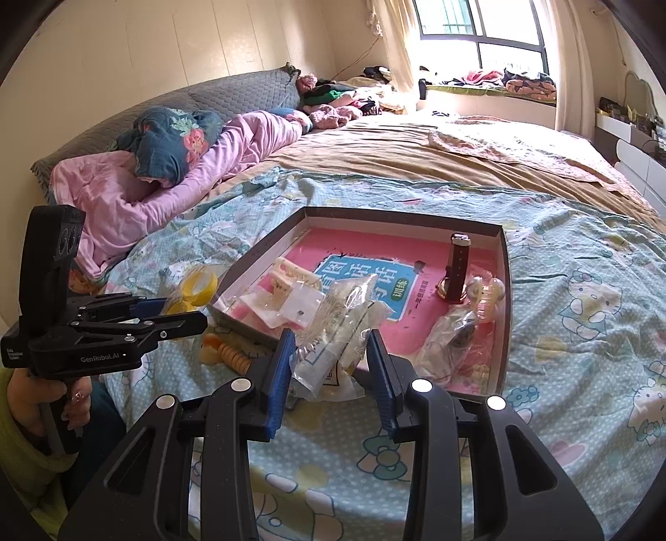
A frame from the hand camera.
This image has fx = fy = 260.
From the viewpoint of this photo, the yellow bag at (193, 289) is 20 centimeters away.
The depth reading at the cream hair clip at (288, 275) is 29 centimeters.
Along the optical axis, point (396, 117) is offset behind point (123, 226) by 91 centimeters.
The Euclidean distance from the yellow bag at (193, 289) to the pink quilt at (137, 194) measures 64 centimeters.
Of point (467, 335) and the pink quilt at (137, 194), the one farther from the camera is the pink quilt at (137, 194).
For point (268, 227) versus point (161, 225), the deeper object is point (161, 225).
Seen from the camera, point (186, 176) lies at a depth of 68 centimeters.
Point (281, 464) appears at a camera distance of 15 centimeters.
